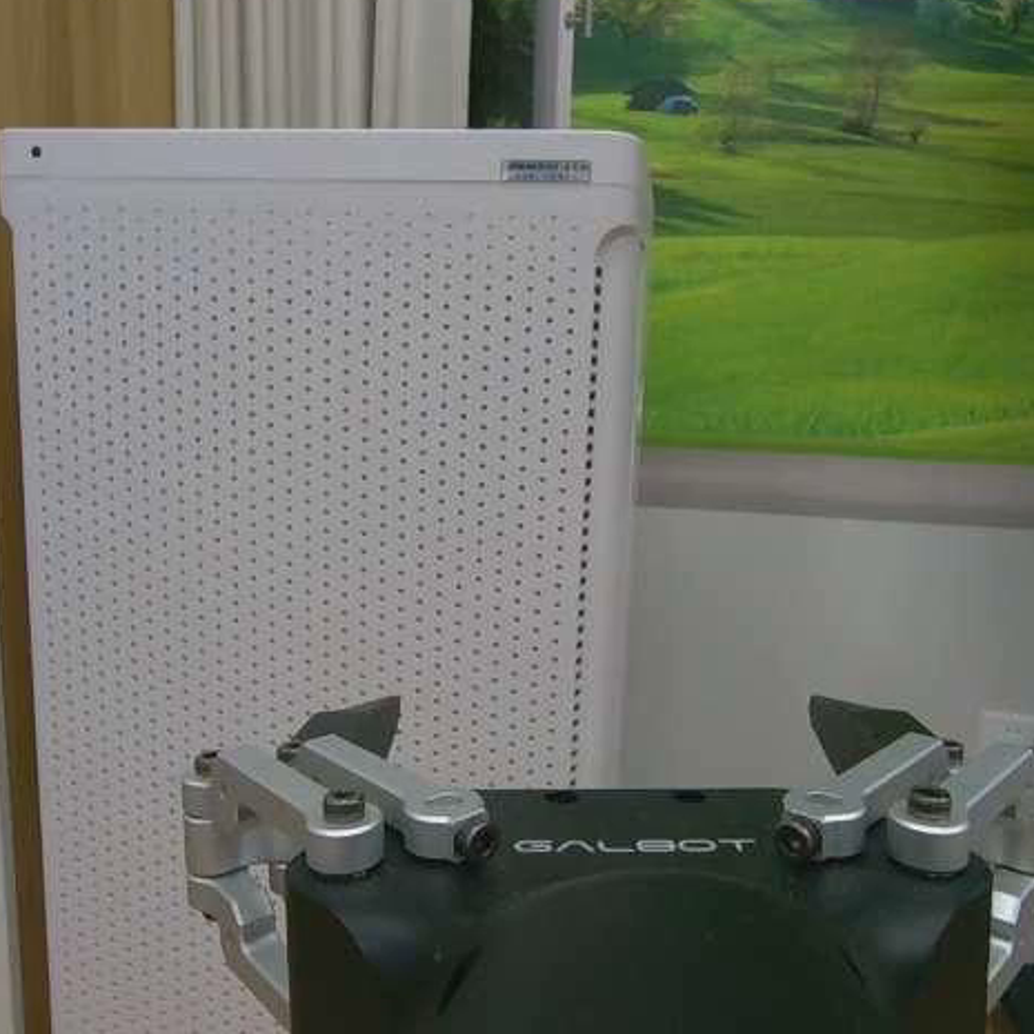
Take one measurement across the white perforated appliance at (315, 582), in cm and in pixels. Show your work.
True span ≈ 55.6 cm
Opposite edges: (32, 582), (625, 582)
Span in pixels = 625 - 32 = 593 px
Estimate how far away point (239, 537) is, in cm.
77.8
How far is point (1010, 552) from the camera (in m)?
1.174
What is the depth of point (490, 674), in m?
0.757
